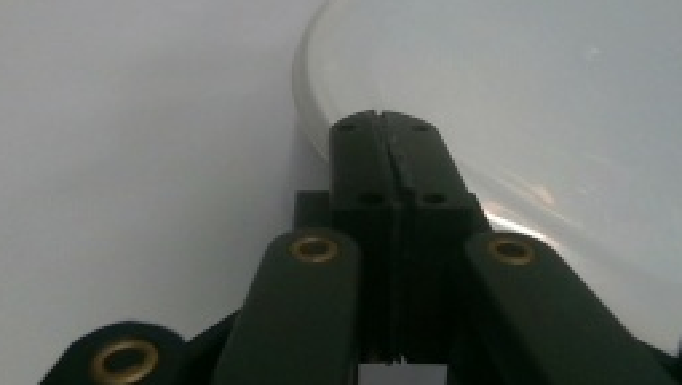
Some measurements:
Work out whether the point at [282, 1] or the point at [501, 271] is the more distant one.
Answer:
The point at [282, 1].
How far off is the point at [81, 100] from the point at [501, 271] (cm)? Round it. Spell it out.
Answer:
Fifteen centimetres.
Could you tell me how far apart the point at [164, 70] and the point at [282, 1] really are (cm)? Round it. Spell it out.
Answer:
Five centimetres.
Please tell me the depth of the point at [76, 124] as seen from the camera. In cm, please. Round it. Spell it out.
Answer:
Seventeen centimetres.
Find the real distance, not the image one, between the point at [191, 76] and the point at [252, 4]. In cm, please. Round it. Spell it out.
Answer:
Four centimetres.
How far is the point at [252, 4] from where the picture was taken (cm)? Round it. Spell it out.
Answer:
Twenty-one centimetres.
